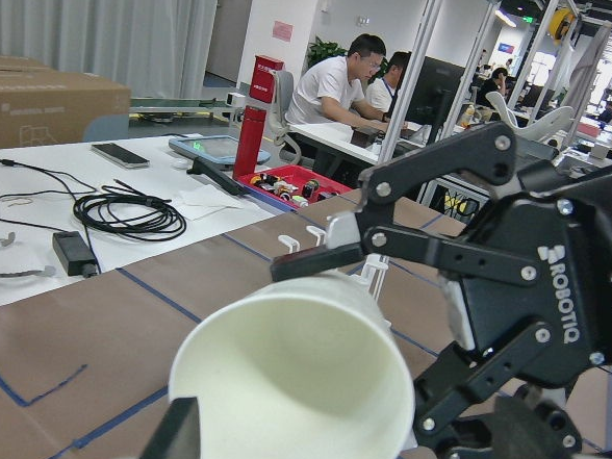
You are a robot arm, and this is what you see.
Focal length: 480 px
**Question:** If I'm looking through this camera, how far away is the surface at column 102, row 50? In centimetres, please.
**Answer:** about 381 centimetres

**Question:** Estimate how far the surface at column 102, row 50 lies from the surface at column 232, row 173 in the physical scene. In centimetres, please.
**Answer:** about 298 centimetres

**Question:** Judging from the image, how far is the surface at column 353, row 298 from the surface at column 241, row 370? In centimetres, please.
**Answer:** about 6 centimetres

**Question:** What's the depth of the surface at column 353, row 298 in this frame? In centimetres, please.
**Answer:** about 19 centimetres

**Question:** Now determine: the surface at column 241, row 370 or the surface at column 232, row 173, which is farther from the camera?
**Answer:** the surface at column 232, row 173

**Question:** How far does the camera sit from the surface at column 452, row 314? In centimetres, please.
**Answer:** about 21 centimetres

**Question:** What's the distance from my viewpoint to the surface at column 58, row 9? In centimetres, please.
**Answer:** about 343 centimetres

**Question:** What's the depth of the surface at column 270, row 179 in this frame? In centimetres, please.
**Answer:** about 143 centimetres

